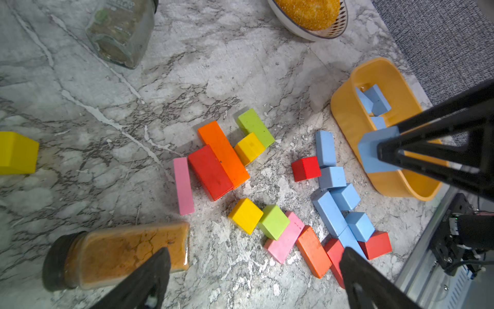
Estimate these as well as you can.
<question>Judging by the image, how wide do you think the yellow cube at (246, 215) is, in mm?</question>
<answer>about 33 mm</answer>
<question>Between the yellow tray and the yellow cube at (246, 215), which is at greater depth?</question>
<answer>the yellow tray</answer>
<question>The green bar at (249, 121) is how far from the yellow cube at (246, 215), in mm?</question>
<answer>about 121 mm</answer>
